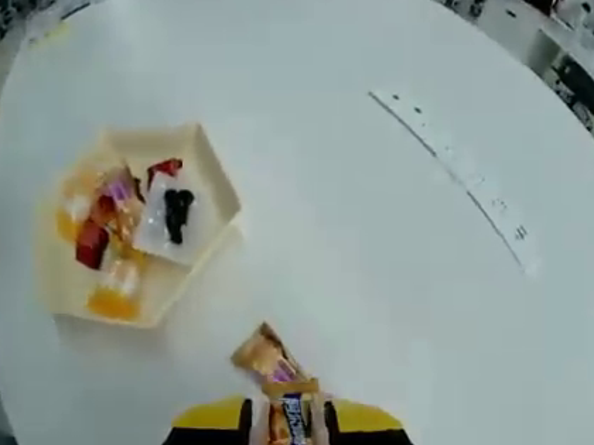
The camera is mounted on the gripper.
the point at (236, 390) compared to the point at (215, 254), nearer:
The point at (236, 390)
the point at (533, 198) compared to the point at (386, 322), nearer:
The point at (386, 322)
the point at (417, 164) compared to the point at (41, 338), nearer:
The point at (41, 338)
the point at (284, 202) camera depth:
11.0 in
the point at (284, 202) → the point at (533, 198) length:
13.3 in
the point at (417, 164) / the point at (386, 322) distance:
7.2 in
